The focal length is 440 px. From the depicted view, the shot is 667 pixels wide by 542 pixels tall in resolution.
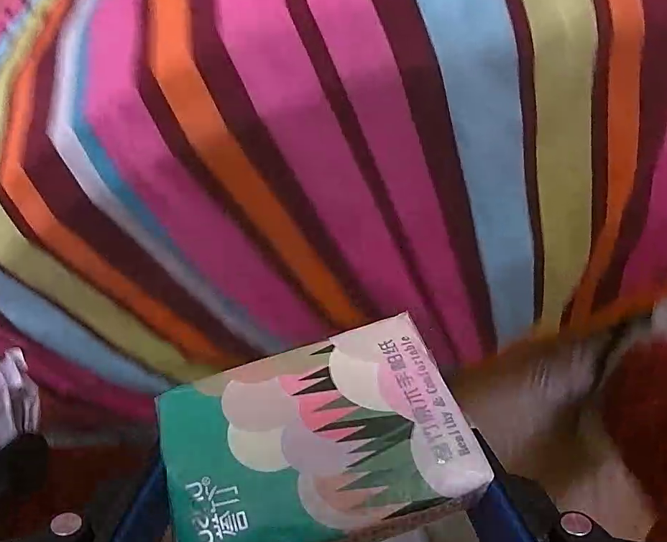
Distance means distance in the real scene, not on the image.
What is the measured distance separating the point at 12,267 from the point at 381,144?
0.637 ft

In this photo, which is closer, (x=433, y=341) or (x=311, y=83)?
(x=311, y=83)

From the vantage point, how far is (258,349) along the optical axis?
280 millimetres

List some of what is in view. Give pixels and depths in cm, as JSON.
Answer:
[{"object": "tissue pack", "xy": [315, 458], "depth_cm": 8.7}]

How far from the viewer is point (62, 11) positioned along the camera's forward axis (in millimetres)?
204

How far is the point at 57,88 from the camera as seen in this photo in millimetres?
162

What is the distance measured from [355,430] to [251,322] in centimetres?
17.3

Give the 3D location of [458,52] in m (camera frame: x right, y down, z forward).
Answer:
(0.044, -0.077, 0.137)

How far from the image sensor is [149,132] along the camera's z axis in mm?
153

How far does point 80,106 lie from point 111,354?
172mm

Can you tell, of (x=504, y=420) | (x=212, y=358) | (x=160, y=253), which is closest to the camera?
(x=160, y=253)

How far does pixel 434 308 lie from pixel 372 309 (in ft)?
0.13

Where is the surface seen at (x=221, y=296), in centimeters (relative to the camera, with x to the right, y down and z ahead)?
(-6.0, 1.3, 23.1)

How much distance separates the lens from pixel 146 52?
146 mm

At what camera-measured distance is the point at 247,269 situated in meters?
0.22

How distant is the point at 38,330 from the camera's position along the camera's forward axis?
0.23 metres

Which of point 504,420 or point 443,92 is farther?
point 504,420

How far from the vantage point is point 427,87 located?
0.15m
